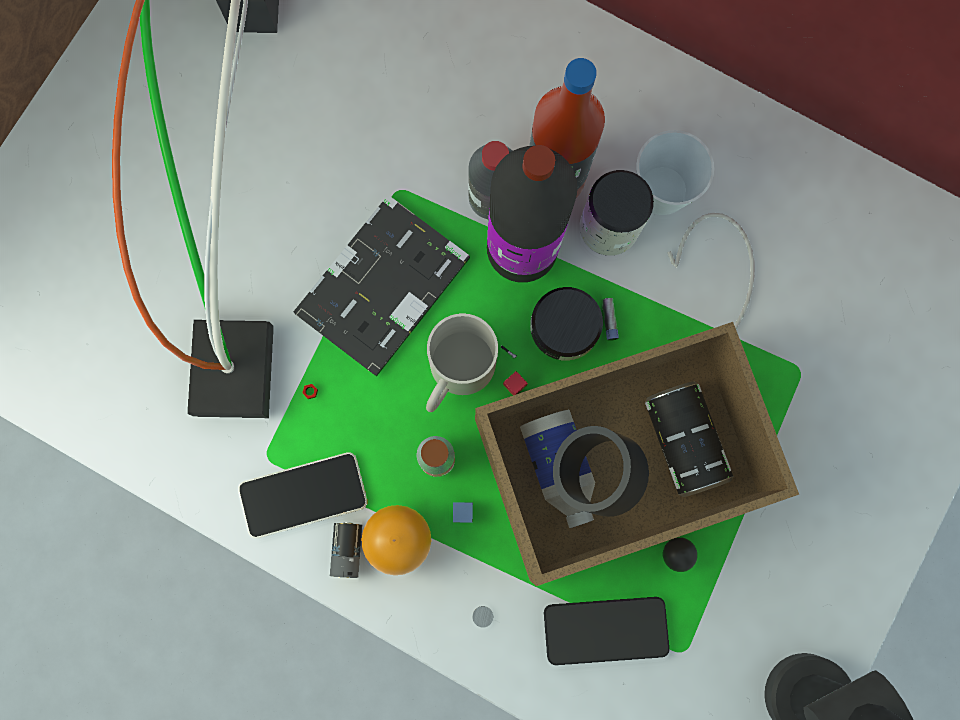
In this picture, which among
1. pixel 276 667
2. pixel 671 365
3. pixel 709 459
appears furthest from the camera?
pixel 276 667

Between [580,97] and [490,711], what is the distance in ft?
4.720

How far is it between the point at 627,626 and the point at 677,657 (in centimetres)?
6.9

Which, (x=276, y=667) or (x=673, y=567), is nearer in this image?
(x=673, y=567)

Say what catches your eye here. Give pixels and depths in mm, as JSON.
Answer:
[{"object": "battery", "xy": [610, 319], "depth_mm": 1262}]

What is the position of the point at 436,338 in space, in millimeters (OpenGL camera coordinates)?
(-51, 25, -1218)

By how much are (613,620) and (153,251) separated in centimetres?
70.9

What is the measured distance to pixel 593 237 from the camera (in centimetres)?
124.3

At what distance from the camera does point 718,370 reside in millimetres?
1238

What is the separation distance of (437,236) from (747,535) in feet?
1.691

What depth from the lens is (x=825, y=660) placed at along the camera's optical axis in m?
1.184

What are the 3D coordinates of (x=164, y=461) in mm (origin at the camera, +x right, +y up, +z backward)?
(-375, -121, -1244)

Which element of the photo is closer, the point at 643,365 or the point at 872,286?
the point at 643,365

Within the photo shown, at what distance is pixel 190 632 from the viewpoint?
2115mm

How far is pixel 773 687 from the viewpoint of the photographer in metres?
1.180

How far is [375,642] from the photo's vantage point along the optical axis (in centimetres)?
211.6

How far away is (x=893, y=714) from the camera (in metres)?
0.990

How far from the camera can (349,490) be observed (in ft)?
4.044
